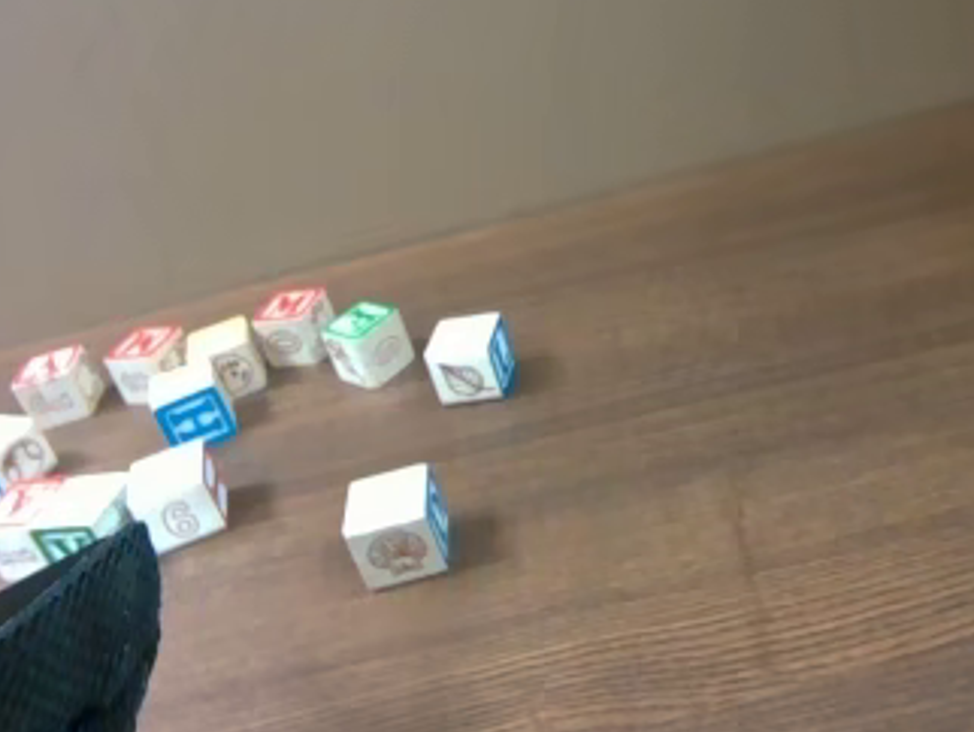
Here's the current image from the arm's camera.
Say how far the tool tip is from the pale cream cube at (179, 503).
I'd put it at 361mm.
Looking at this frame, how far are the fingertips from the blue-lettered cube at (470, 349)?
358mm from the fingertips.
